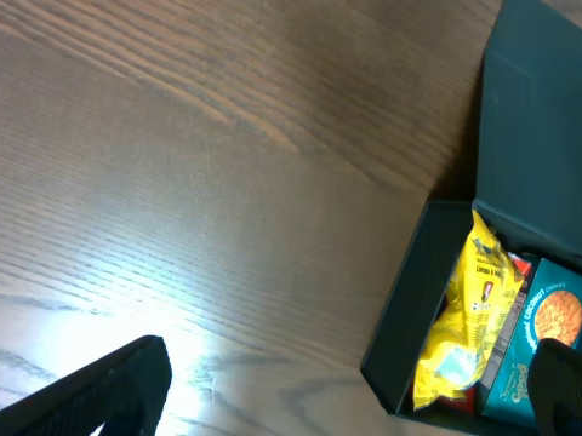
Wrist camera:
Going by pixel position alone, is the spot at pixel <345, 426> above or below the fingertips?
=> In the picture, the spot at pixel <345, 426> is below the fingertips.
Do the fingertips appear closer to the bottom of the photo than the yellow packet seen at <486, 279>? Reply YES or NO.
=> YES.
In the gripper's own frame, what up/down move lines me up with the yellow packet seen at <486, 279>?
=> It's 11.4 cm down.
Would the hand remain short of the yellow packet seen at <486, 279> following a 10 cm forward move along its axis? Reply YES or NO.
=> YES.
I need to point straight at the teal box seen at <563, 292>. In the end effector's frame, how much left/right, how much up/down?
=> You'd move 21.2 cm right and 16.1 cm down.
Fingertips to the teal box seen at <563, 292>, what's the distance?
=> Approximately 36.0 cm.
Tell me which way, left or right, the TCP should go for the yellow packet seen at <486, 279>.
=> Right for the yellow packet seen at <486, 279>.
